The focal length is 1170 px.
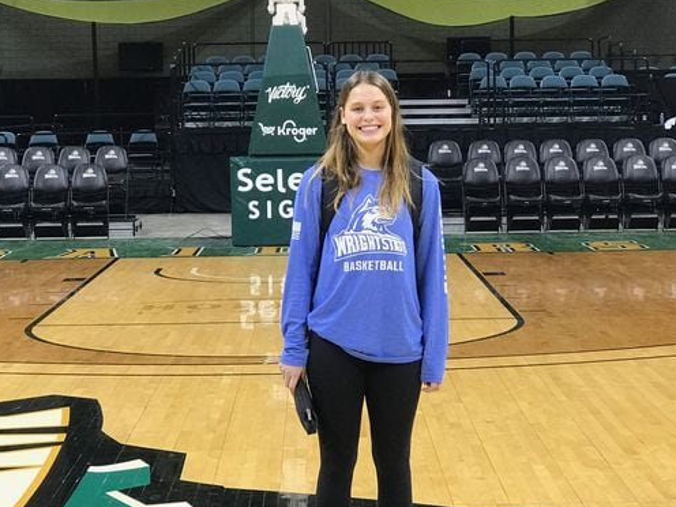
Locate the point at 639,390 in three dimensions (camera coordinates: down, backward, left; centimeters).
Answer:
(74, -632, -163)

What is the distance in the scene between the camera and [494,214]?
544 inches

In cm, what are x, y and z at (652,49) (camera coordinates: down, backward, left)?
(-397, -2279, -613)

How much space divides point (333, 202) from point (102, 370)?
399cm

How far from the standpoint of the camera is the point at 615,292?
9.47 metres

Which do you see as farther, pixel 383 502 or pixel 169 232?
pixel 169 232

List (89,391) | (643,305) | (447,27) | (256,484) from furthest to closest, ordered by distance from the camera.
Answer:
(447,27), (643,305), (89,391), (256,484)

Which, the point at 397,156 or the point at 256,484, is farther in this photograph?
the point at 256,484

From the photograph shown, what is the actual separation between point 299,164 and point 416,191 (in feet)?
27.2

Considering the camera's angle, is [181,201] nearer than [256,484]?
No

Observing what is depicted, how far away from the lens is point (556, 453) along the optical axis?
5.16 meters

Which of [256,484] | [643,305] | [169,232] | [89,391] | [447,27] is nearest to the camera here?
[256,484]

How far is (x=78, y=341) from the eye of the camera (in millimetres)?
7792

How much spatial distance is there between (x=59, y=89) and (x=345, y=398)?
20577 mm

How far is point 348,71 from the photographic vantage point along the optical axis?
56.7 ft

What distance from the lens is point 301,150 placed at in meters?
11.8

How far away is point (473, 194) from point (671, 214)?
2.37 metres

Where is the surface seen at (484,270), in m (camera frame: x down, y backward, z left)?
(0.16, -10.76, -1.35)

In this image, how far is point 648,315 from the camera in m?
8.46

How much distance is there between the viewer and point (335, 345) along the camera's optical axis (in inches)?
130

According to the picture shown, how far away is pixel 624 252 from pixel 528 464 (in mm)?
7151

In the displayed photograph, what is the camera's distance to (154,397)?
20.6 feet

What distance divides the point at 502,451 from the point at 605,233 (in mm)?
8575
